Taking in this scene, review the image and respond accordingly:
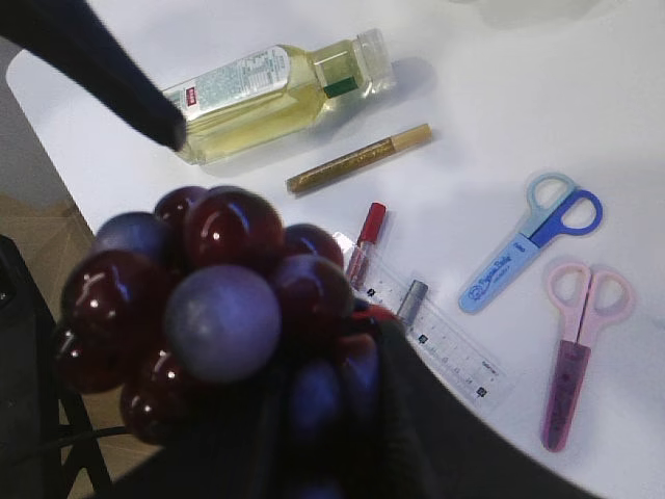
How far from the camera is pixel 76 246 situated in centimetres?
149.9

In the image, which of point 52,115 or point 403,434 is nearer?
point 403,434

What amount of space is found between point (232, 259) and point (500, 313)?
307 mm

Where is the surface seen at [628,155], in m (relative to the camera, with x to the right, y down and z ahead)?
(0.212, -0.054, 0.371)

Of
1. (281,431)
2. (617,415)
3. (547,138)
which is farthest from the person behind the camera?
(547,138)

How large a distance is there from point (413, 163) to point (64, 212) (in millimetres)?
1429

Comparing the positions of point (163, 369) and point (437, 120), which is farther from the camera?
point (437, 120)

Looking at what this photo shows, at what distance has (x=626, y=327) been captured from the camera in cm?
33.6

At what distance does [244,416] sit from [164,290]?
2.8 centimetres

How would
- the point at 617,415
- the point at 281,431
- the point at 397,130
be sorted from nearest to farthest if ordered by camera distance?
the point at 281,431, the point at 617,415, the point at 397,130

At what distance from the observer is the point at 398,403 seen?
8.4 cm

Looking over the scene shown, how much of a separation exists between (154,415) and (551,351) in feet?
1.021

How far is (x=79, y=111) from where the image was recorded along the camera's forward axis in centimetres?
57.5

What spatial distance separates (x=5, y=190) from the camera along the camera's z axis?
1.358 metres

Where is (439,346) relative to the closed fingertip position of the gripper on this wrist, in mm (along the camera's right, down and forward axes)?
(76, 58, 245)

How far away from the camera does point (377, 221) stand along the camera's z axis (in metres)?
0.404

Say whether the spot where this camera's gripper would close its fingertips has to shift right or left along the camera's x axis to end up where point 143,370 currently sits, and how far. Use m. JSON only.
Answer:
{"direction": "left", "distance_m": 0.034}

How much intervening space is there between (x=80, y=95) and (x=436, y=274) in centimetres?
45.7

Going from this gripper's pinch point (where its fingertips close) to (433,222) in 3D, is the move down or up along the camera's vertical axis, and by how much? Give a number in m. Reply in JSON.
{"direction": "up", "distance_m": 0.031}

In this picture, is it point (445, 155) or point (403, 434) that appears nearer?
point (403, 434)

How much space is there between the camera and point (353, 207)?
1.399 ft

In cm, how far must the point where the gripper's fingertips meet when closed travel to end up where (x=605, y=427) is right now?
28.1

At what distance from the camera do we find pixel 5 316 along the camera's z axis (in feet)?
1.500

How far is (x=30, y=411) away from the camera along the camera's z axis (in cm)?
42.4

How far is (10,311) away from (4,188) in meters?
1.082

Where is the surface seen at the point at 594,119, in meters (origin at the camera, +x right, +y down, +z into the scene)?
(0.196, -0.084, 0.387)

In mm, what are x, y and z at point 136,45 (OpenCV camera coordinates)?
(-225, -210, 582)
